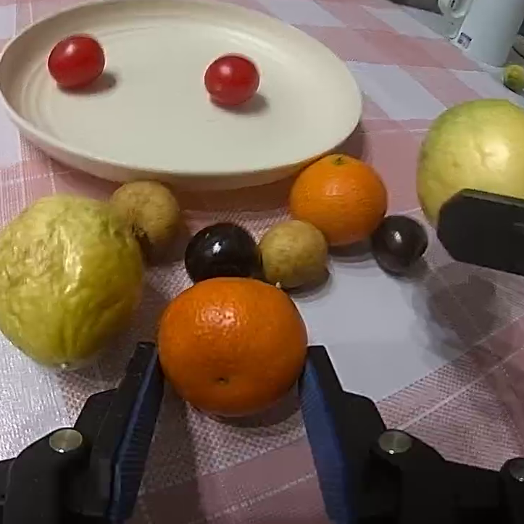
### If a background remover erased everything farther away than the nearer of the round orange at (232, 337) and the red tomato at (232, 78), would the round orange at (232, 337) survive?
yes

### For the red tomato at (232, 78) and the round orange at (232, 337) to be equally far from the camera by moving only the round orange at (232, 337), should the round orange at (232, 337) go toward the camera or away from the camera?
away from the camera

